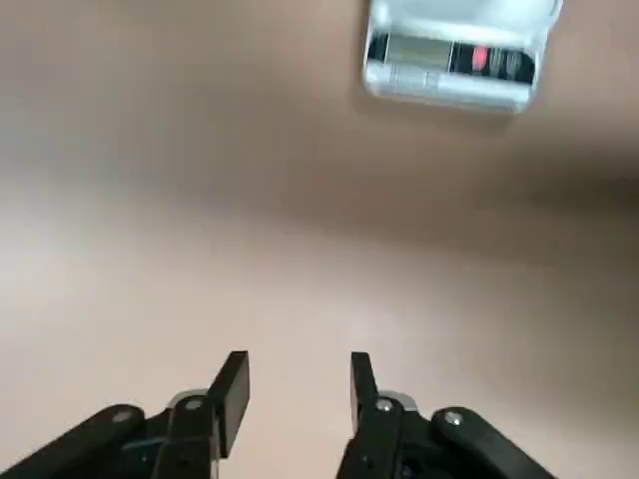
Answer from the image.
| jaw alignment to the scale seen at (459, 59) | 4.8 inches to the right, 7.2 inches up. |
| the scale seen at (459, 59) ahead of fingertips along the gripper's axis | 7.6 inches. |
